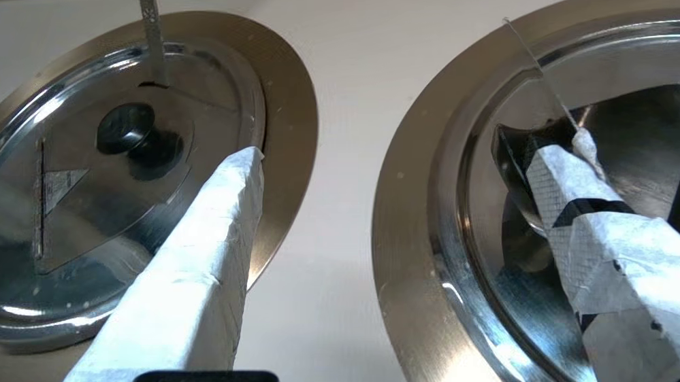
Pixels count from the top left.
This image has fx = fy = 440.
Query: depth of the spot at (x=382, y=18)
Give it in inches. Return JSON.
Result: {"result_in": 12.5}
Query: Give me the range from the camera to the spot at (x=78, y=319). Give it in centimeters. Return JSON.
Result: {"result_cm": 23.0}
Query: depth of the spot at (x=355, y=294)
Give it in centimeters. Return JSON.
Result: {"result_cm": 20.8}
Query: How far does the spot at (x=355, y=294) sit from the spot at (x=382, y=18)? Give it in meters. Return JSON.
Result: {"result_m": 0.210}
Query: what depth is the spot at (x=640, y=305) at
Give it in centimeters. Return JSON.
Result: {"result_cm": 6.9}
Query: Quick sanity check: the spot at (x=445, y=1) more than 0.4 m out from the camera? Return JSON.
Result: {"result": false}
